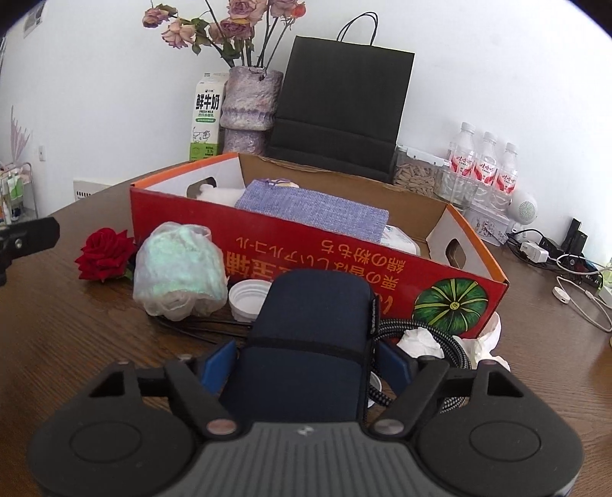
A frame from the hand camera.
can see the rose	yes
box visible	yes
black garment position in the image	not in the image
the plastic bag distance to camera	6.2in
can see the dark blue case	yes
